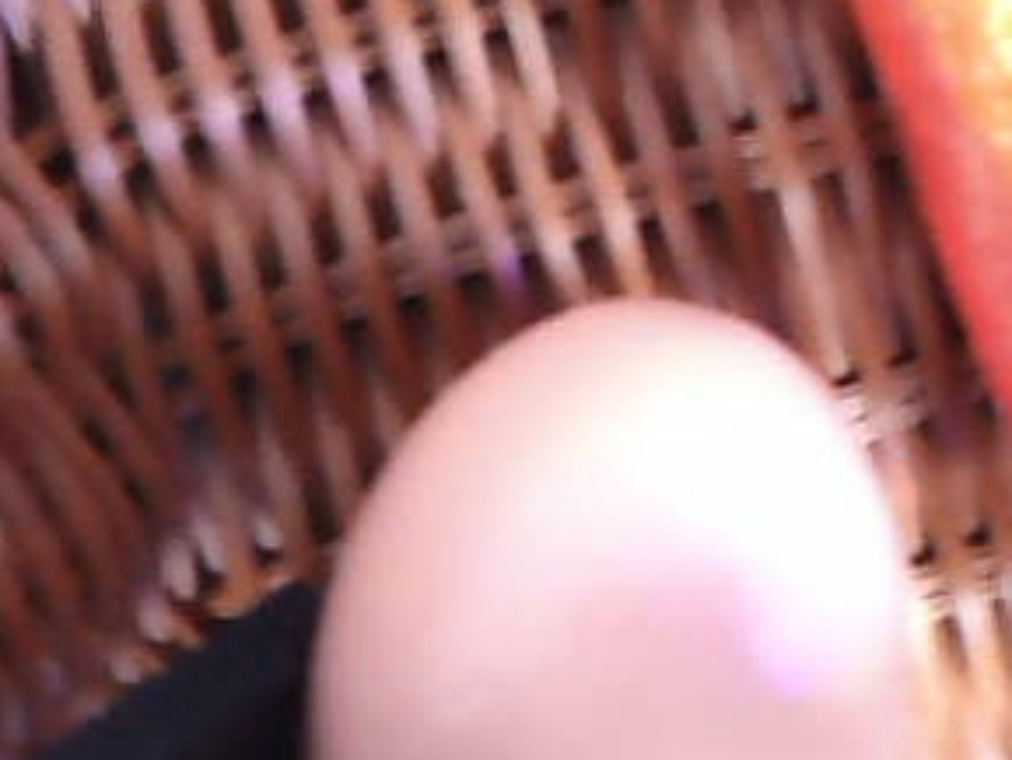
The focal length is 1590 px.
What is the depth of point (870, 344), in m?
0.14
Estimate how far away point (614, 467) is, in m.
0.10
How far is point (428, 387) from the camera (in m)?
0.14
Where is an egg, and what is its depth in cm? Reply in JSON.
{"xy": [614, 688], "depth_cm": 9.6}
